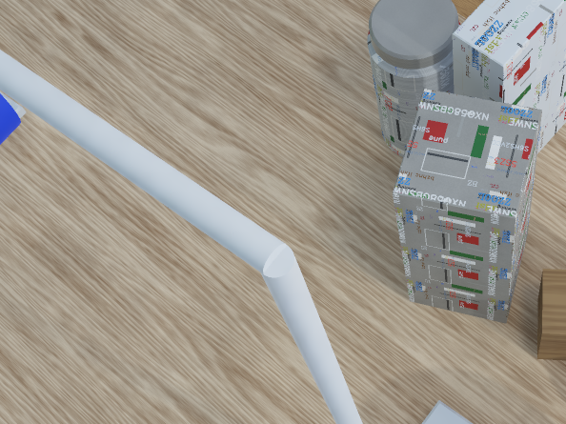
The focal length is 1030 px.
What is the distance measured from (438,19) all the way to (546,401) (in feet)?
0.891

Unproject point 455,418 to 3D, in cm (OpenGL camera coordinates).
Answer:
(11.8, -14.1, -69.8)

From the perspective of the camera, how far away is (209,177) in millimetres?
825

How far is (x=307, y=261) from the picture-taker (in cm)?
78.0

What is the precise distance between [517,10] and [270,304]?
0.933 feet

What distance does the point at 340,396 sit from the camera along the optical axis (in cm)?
41.4

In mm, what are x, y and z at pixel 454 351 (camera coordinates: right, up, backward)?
(122, -99, -731)

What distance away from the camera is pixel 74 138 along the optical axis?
324mm

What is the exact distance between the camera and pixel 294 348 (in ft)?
2.468

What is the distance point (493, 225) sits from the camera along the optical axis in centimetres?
58.9

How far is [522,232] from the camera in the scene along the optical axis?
682 mm

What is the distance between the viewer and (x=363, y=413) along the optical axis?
72.3 centimetres

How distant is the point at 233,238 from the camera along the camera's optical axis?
0.975ft

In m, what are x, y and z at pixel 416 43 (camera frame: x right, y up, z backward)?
(0.088, 0.111, -0.675)
